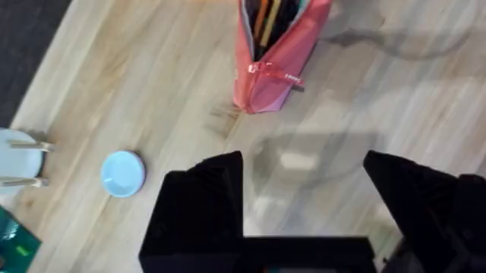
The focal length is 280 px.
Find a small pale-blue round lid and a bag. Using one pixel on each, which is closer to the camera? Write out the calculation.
Small pale-blue round lid: pixel (122, 169), depth ≈ 48.0 cm
Bag: pixel (267, 78), depth ≈ 36.5 cm
Comparison: 36.5 < 48.0
Closer to the camera: bag
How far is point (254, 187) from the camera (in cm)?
43.4
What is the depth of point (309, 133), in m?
0.418
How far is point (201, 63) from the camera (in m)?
0.465
